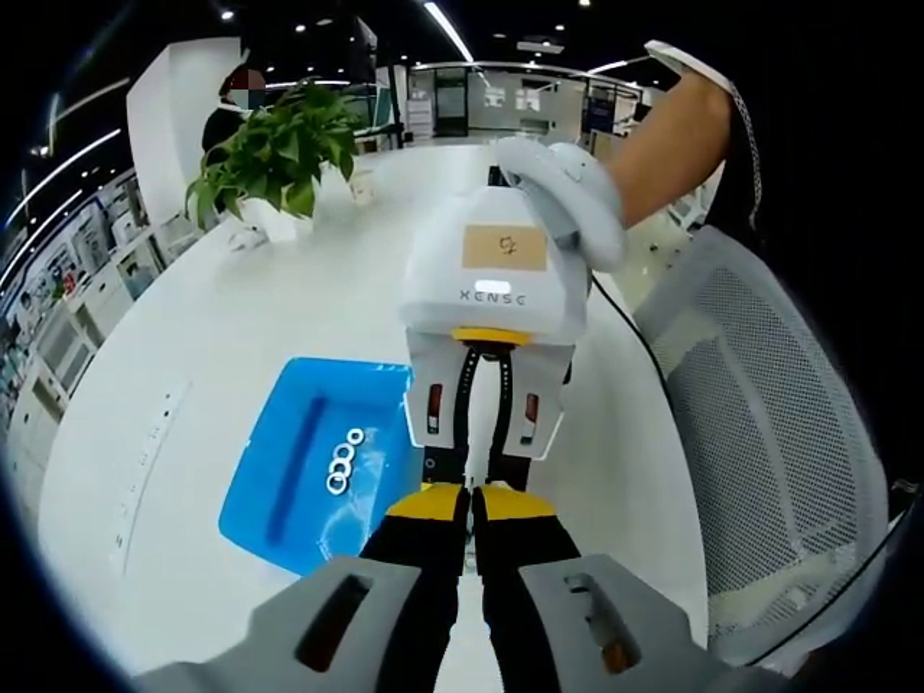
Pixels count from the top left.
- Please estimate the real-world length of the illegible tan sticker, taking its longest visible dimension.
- roughly 2.5cm
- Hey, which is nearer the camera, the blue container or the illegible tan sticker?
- the illegible tan sticker
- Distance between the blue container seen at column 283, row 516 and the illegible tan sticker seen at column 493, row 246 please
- roughly 24.7cm
